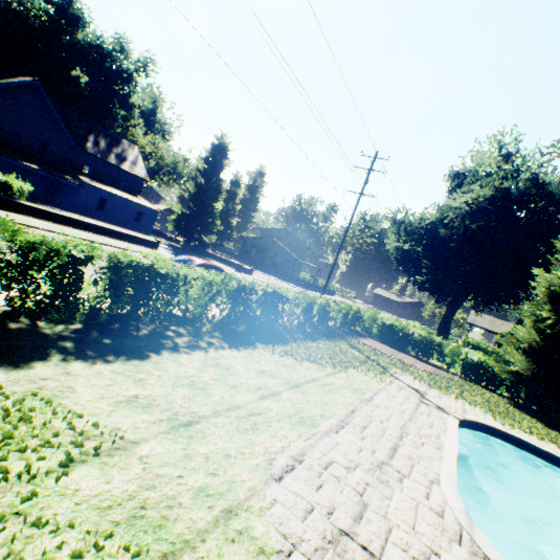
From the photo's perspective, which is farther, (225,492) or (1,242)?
(1,242)

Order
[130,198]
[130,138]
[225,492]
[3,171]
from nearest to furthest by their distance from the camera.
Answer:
[225,492], [3,171], [130,198], [130,138]

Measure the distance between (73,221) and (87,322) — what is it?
18.2 meters

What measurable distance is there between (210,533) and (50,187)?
44947 mm

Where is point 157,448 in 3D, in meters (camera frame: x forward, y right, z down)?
(4.53, -1.61, 2.23)

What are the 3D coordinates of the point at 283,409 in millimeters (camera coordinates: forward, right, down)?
(7103, 80, 2734)

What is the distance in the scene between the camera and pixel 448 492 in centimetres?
610

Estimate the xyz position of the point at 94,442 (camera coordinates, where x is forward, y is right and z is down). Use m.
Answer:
(4.23, -2.27, 2.00)

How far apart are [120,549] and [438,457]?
693 centimetres

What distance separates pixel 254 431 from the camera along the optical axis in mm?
5830

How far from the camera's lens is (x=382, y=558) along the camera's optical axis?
159 inches

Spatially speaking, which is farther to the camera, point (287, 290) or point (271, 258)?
point (271, 258)

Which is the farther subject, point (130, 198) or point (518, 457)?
point (130, 198)

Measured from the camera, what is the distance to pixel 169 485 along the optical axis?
3984 millimetres

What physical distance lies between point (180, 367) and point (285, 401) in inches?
95.3

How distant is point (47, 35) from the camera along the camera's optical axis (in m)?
45.9

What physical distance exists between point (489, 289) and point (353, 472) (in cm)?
3407

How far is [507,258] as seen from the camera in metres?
36.3

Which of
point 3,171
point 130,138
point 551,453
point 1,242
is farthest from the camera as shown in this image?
point 130,138

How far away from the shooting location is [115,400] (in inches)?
207

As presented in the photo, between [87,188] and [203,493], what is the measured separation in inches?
1588

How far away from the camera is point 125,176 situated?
4494cm

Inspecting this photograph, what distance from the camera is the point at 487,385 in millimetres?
21510
